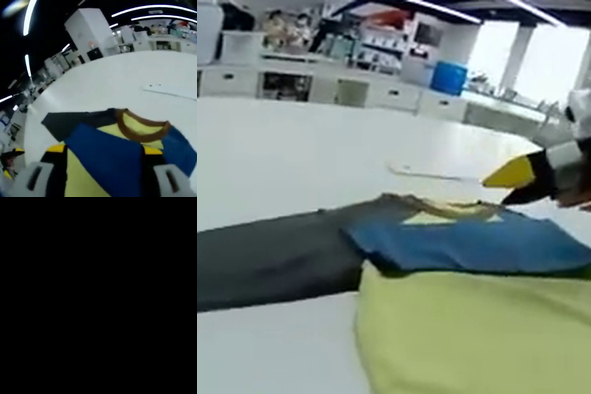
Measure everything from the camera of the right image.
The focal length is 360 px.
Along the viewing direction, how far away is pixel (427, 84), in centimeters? 297.8
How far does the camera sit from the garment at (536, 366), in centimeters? 23.5
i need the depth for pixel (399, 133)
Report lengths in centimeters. 90.2
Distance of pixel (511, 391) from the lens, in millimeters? 209
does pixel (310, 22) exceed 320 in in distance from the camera No
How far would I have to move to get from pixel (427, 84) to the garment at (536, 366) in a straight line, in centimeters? 296.5
